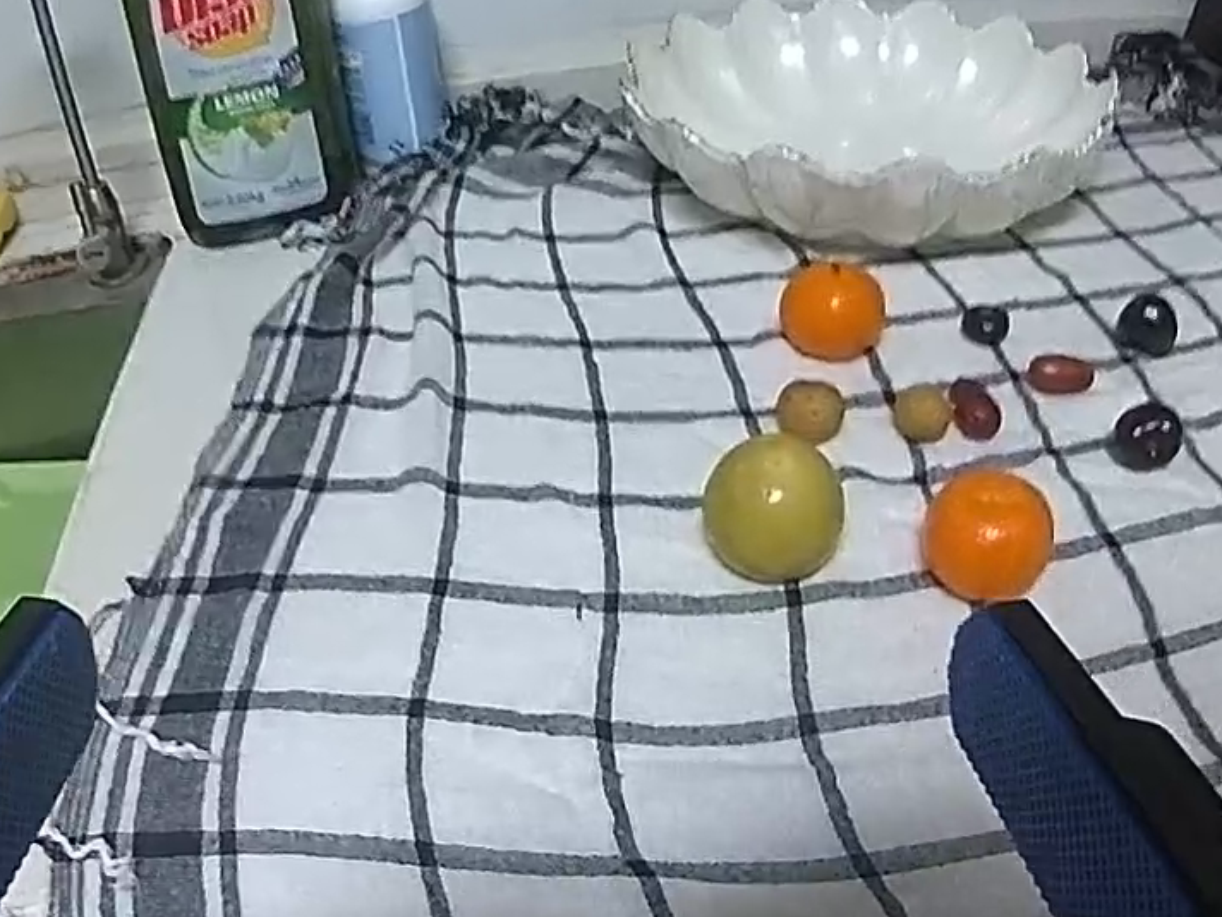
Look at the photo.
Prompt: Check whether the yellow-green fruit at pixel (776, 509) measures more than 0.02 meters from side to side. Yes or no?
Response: yes

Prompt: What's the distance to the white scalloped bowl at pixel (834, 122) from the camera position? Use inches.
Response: 25.5

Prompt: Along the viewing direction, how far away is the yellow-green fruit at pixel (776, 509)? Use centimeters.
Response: 32.9

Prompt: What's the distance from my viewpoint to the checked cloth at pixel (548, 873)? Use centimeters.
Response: 25.9

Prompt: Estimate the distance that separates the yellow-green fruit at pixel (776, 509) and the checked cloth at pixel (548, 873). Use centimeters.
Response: 13.6

